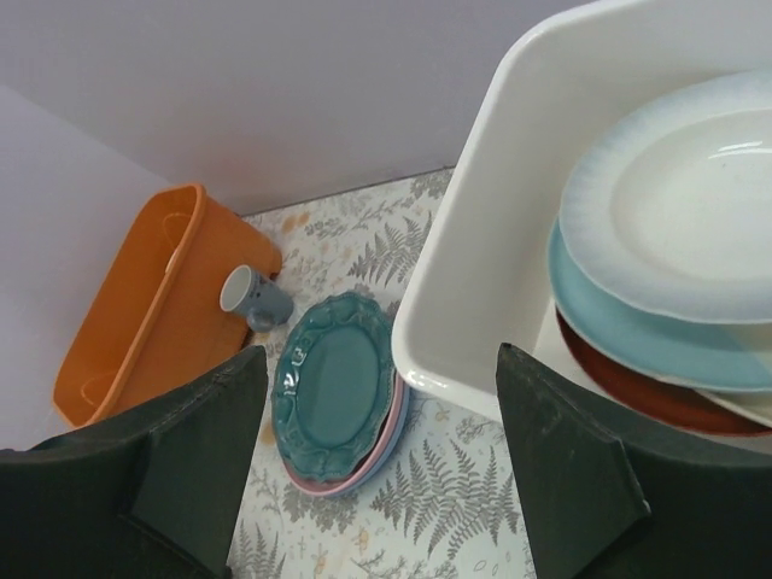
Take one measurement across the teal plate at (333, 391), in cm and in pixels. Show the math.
Actual size ≈ 20.2 cm
Edges: (332, 297), (332, 479)
Size in the image = 479 - 297 = 182 px
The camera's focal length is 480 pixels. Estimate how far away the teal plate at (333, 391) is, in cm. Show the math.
Distance from the camera = focal length × actual size / size in the image = 480 × 20.2 / 182 = 53.3 cm
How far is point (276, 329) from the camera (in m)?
0.701
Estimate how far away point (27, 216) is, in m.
0.758
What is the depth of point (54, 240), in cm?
78.5
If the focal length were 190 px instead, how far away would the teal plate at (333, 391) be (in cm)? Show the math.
Distance from the camera = focal length × actual size / size in the image = 190 × 20.2 / 182 = 21.1 cm
